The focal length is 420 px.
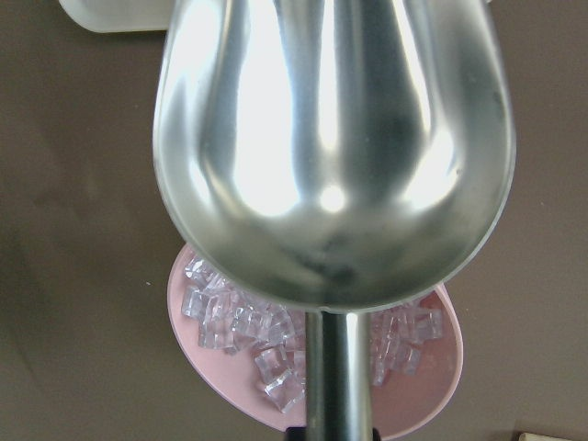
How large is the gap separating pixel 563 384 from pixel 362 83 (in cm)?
33.7

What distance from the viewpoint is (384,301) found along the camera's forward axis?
0.424 ft

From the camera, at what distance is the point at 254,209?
0.487ft

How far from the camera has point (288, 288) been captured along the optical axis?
135 mm

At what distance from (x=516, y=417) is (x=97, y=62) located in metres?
0.469

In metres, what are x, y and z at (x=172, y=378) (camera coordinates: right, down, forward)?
(-0.145, 0.187, 0.500)

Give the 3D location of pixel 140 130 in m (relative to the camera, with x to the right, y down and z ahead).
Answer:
(-0.128, -0.074, 0.352)

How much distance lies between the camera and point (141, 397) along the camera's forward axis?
541 millimetres

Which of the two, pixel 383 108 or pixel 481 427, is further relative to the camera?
pixel 481 427

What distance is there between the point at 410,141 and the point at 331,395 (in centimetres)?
9.1

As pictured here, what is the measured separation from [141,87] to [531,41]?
0.272 m

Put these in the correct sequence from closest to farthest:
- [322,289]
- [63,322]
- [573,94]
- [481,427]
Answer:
[322,289]
[573,94]
[481,427]
[63,322]

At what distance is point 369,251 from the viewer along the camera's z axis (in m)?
0.149

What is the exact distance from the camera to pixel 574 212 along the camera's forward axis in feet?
0.932

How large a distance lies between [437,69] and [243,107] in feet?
0.231

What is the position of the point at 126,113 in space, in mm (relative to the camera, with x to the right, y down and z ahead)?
(-138, -87, 348)

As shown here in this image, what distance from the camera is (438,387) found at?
280 mm

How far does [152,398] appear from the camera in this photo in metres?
0.533

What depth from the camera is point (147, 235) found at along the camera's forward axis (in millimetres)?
405

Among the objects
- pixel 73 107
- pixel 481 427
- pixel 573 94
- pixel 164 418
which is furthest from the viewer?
pixel 164 418

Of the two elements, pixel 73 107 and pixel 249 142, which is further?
pixel 73 107

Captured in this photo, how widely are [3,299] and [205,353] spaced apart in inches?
14.21

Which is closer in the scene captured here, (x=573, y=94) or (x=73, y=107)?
(x=573, y=94)
